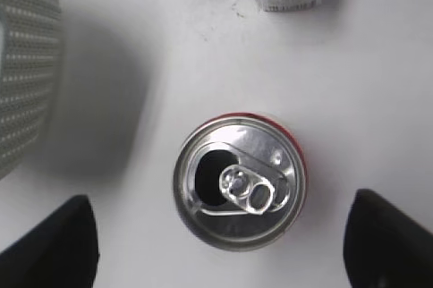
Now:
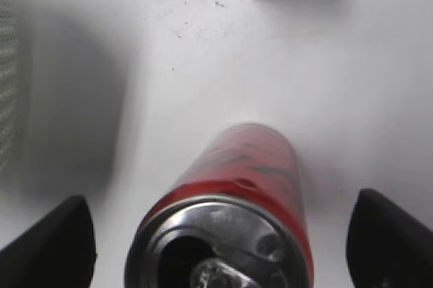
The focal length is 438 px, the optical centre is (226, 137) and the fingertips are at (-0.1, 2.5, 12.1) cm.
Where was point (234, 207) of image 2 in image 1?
[254, 129]
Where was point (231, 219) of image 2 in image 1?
[252, 137]
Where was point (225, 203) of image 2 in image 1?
[248, 126]
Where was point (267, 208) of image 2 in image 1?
[280, 130]
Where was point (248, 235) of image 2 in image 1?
[263, 150]
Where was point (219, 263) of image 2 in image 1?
[241, 167]
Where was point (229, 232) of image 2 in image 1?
[249, 147]
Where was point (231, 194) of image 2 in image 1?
[253, 117]
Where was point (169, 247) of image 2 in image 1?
[204, 159]
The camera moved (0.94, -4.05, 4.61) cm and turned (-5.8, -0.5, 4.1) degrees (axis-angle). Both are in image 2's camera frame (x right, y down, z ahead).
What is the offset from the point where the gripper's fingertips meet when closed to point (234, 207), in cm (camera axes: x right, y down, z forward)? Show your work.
In image 1: (254, 129)
Lens distortion: small
Without the rotation = (254, 129) rotated by (5.8, 0.5, -4.1) degrees = (256, 82)
Disparity in y = 82 − 207 = -125 px
Pixels from centre = 82 − 137 = -55 px
Depth = (focal length × move down − pixels from centre × move ahead) ÷ disparity = (438 × (-4.05) − (-55) × 4.61) ÷ (-125) = (-1773.9 − (-253.55)) ÷ (-125) = -1520.35 ÷ (-125) = 12.2 cm
Right of the camera = (x − centre x) × depth ÷ focal length = (234 − 226) × 12.2 ÷ 438 = 0.2 cm
Down from the camera = (y − centre y) × depth ÷ focal length = (207 − 137) × 12.2 ÷ 438 = 1.9 cm
From the fingertips = (right, down, depth) − fingertips = (0.2, 1.9, 12.2) − (-0.1, 2.5, 12.1) = (0.3, -0.6, 0.1) cm
Would the fingertips close on that exact spot? yes
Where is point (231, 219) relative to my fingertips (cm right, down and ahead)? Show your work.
In image 1: (252, 137)
Lens distortion: small
Without the rotation = (252, 137) rotated by (5.8, 0.5, -4.1) degrees = (254, 91)
Disparity in y = 91 − 219 = -128 px
Pixels from centre = 91 − 137 = -46 px
Depth = (focal length × move down − pixels from centre × move ahead) ÷ disparity = (438 × (-4.05) − (-46) × 4.61) ÷ (-128) = (-1773.9 − (-212.06)) ÷ (-128) = -1561.84 ÷ (-128) = 12.2 cm
Right of the camera = (x − centre x) × depth ÷ focal length = (231 − 226) × 12.2 ÷ 438 = 0.1 cm
Down from the camera = (y − centre y) × depth ÷ focal length = (219 − 137) × 12.2 ÷ 438 = 2.3 cm
From the fingertips = (right, down, depth) − fingertips = (0.1, 2.3, 12.2) − (-0.1, 2.5, 12.1) = (0.2, -0.2, 0.1) cm
Would the fingertips close on that exact spot? yes
